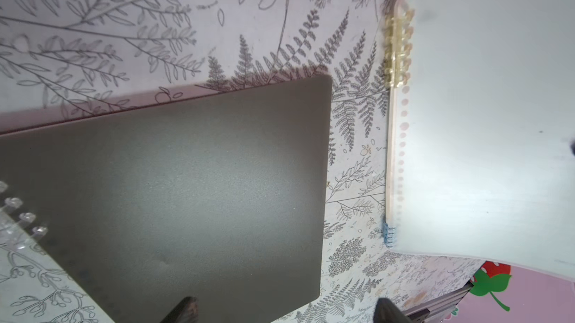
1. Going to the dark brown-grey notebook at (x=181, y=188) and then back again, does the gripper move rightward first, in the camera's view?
no
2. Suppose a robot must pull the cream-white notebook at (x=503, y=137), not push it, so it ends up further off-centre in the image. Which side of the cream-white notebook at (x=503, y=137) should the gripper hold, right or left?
right
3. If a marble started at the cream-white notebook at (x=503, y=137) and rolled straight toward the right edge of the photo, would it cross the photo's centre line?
no
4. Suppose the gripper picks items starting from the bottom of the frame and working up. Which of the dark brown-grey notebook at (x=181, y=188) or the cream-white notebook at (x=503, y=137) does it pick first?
the dark brown-grey notebook
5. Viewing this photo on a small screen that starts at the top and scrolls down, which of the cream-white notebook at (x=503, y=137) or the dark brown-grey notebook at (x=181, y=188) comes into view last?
the dark brown-grey notebook
